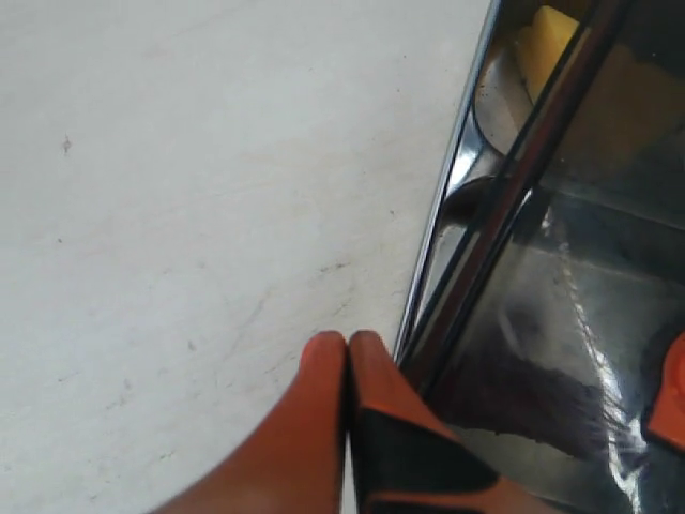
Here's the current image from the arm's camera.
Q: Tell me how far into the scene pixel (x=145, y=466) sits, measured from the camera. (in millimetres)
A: 207 millimetres
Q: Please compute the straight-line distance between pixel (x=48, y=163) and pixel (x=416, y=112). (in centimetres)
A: 15.2 centimetres
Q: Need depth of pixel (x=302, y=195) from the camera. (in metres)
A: 0.220 metres
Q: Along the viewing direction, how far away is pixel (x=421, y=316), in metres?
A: 0.216 metres
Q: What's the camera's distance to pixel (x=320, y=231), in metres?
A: 0.219 metres
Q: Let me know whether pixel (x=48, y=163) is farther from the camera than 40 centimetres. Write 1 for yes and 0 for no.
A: 0
